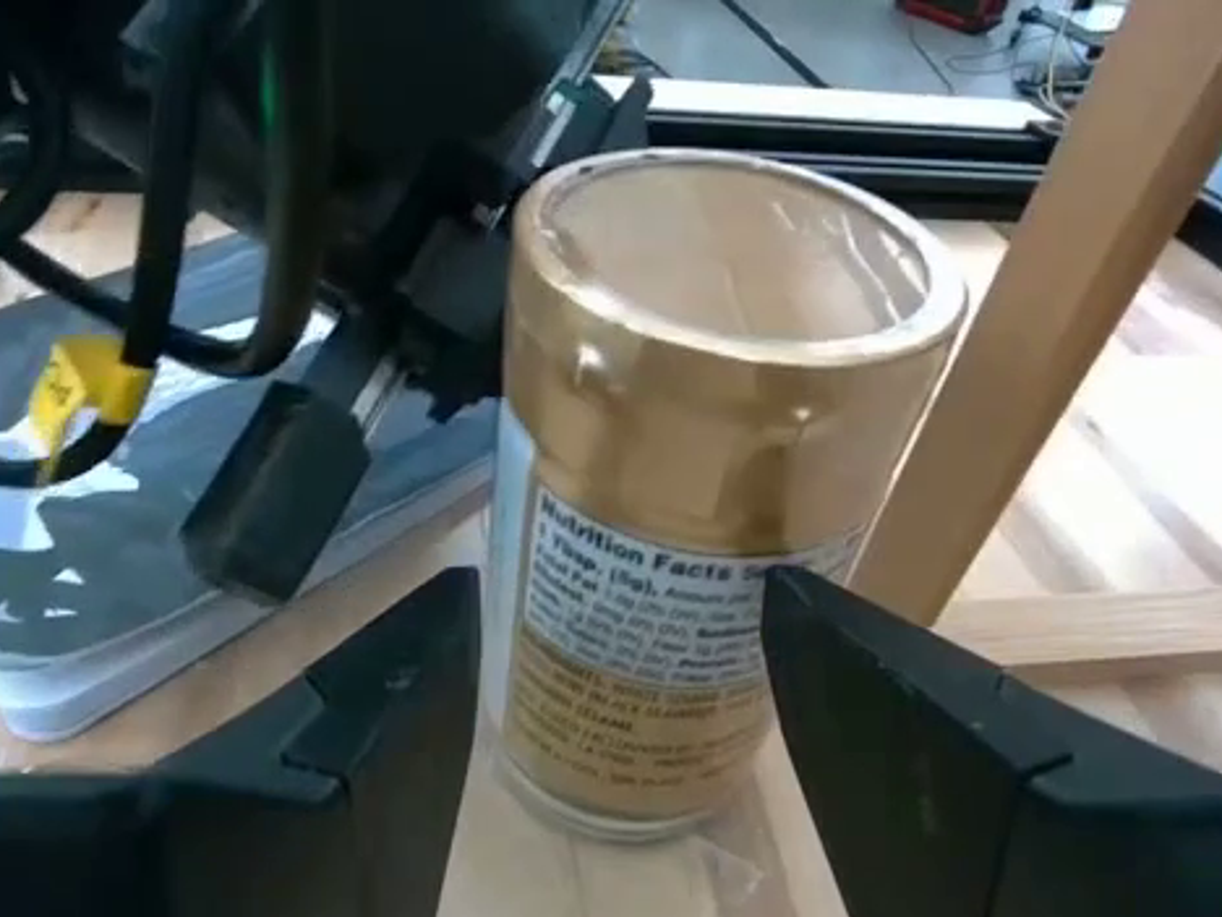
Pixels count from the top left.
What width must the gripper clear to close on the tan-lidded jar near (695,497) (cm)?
5.5
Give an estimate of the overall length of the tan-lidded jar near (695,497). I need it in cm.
11.7
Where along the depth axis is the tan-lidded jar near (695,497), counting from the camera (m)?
0.108
